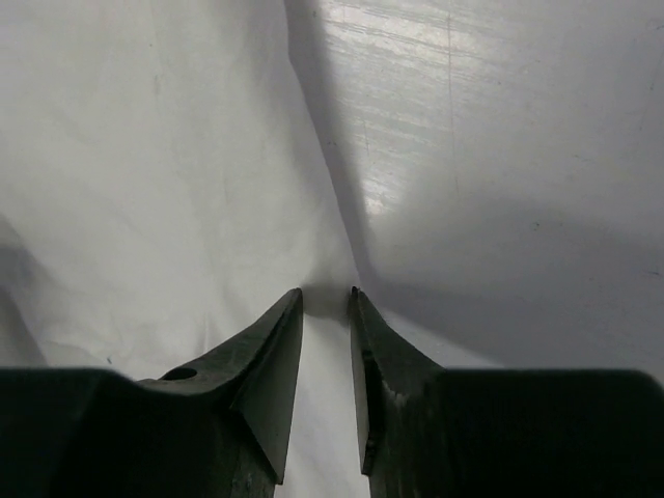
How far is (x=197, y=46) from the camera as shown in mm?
147

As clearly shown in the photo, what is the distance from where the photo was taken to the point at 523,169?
0.116 meters

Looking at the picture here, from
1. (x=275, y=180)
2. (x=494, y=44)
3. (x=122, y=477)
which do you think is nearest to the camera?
(x=122, y=477)

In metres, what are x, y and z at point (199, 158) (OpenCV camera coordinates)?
(-0.057, -0.036, 0.166)

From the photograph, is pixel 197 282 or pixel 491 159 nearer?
pixel 491 159

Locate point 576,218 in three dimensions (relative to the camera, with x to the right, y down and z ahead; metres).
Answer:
(0.067, -0.008, 0.115)

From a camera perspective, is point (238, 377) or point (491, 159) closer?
point (238, 377)

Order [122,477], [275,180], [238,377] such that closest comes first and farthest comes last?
1. [122,477]
2. [238,377]
3. [275,180]

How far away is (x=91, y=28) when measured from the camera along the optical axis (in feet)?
0.544

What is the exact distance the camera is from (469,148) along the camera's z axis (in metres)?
0.120

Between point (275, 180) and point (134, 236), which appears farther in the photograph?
point (134, 236)

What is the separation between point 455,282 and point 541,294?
0.026 m

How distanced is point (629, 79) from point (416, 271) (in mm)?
79

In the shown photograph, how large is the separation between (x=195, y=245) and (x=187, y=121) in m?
0.055

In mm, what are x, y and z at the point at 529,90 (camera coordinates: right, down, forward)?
(51, -42, 108)

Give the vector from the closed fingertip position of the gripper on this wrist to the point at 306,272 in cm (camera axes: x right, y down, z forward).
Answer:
(-0.8, -0.9, 1.1)

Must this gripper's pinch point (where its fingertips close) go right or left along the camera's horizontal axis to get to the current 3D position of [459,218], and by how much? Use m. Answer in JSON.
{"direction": "right", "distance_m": 0.043}

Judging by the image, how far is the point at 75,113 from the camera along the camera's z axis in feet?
0.620

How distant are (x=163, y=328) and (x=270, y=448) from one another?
0.486ft

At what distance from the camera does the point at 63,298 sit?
0.841ft

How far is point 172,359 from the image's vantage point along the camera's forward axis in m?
0.221

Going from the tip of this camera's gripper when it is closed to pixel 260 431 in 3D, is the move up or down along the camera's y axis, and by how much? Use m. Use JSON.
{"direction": "down", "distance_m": 0.018}

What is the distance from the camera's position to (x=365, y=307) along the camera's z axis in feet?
0.393

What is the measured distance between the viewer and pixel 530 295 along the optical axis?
5.05 inches

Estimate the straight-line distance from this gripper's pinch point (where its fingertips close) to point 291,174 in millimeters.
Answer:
47

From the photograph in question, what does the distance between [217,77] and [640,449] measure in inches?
6.16
